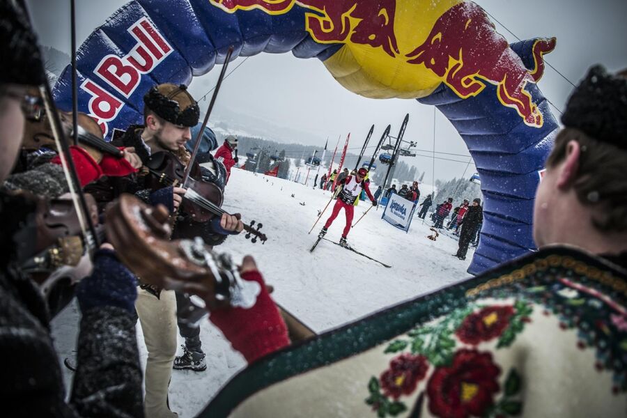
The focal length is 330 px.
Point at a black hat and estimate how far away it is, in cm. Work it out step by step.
Location: (173, 104)
Edge pixels: (148, 91), (198, 117)
Size in pixels = √((198 - 148)² + (117 - 91)²) = 56 px
Actual size ≈ 18.9 cm
Depth = focal length · actual size / size in pixels = 330 · 18.9 / 56 = 111.4 cm
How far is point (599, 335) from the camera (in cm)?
40.7
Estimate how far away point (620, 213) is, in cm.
47.4
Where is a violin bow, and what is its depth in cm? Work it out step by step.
Location: (206, 118)
Edge pixels: (182, 186), (231, 45)
Size in pixels = √((231 - 182)² + (186 - 45)²) = 149 px
Actual size ≈ 50.2 cm
Depth = focal length · actual size / size in pixels = 330 · 50.2 / 149 = 111.2 cm
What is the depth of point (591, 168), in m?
0.49
